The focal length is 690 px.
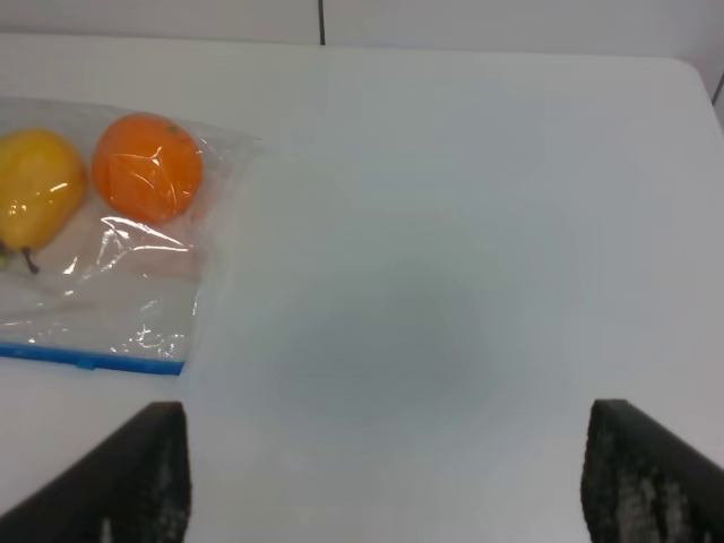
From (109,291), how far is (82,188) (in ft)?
0.28

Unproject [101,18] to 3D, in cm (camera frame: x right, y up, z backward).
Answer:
(-25.7, 24.8, -68.0)

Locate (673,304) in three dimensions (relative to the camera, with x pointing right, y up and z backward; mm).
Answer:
(213, -22, -479)

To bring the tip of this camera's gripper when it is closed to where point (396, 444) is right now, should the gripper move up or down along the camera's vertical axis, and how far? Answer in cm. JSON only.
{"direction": "down", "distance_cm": 7.1}

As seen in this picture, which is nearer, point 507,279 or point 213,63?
point 507,279

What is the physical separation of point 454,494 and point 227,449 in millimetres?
132

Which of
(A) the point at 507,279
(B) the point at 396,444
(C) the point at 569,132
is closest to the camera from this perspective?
(B) the point at 396,444

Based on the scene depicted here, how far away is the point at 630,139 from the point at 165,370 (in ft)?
1.40

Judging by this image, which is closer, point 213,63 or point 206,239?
point 206,239

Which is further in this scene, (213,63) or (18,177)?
(213,63)

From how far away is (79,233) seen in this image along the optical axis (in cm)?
50.3

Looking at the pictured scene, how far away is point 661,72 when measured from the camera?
0.66m

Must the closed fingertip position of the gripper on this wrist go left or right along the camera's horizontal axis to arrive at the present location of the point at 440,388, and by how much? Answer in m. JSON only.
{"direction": "right", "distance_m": 0.045}

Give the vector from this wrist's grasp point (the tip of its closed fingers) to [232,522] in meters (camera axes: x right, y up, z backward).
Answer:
(-0.074, -0.105, -0.256)

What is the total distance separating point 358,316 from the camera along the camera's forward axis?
467mm

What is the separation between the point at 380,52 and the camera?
26.69 inches

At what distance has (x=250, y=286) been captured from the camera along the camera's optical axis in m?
0.48

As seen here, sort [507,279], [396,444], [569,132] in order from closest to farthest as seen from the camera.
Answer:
[396,444]
[507,279]
[569,132]

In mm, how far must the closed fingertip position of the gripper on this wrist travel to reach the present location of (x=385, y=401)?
309

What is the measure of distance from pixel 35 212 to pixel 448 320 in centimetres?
29.3

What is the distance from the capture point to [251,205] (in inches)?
21.05

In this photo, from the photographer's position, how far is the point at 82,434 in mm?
112

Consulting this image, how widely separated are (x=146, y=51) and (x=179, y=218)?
0.790 ft

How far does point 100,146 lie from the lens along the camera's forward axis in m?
0.49

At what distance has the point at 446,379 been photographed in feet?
1.43

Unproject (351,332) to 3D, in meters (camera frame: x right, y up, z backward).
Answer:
(-0.009, -0.040, -0.458)

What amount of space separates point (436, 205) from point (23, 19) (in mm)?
463
